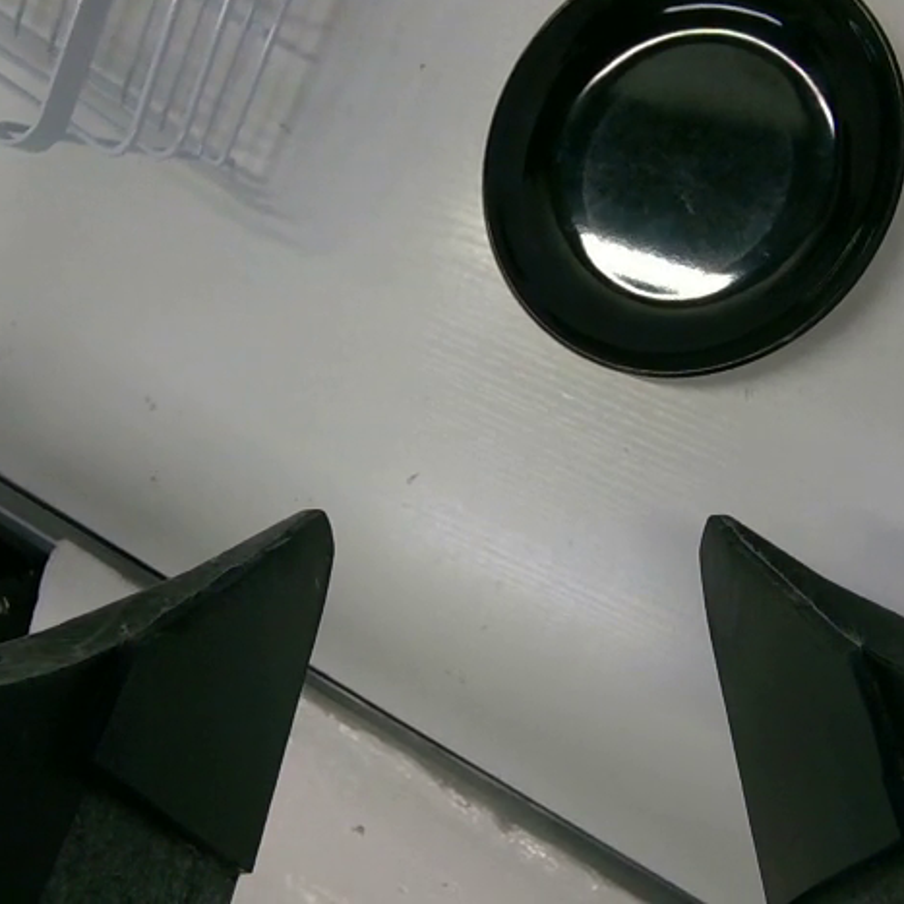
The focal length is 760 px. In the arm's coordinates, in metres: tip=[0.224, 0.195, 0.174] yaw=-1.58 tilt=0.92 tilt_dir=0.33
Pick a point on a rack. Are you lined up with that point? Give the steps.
Rack: pixel (119, 53)
Spot straight below the gripper: (694, 475)
Offset right in the image ≈ -0.302 m
Offset up in the image ≈ 0.214 m
Image right, in the arm's axes = (cos(yaw), sin(yaw)) = (cos(-1.58), sin(-1.58)) = (-0.009, -1.000)
Image up, in the arm's axes = (-sin(yaw), cos(yaw)) = (1.000, -0.009)
Move = offset right × image right + offset up × image up = -0.302 × (-0.009, -1.000) + 0.214 × (1.000, -0.009) = (0.217, 0.300) m
Goal = tip + move = (0.224, 0.195) + (0.217, 0.300) = (0.441, 0.495) m
Length of the move = √(0.217² + 0.300²) = 0.370 m
Lined up (within 0.02 m)? 0.370 ≥ 0.02, so no
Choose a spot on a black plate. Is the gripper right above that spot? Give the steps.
Black plate: pixel (699, 159)
Spot straight below the gripper: (694, 475)
Offset right in the image ≈ 0.004 m
Offset up in the image ≈ 0.117 m
Image right, in the arm's axes = (cos(yaw), sin(yaw)) = (cos(-1.58), sin(-1.58)) = (-0.009, -1.000)
Image up, in the arm's axes = (-sin(yaw), cos(yaw)) = (1.000, -0.009)
Move = offset right × image right + offset up × image up = 0.004 × (-0.009, -1.000) + 0.117 × (1.000, -0.009) = (0.117, -0.005) m
Goal = tip + move = (0.224, 0.195) + (0.117, -0.005) = (0.341, 0.190) m
Length of the move = √(0.117² + (-0.005)²) = 0.117 m
Lined up (within 0.02 m)? 0.117 ≥ 0.02, so no
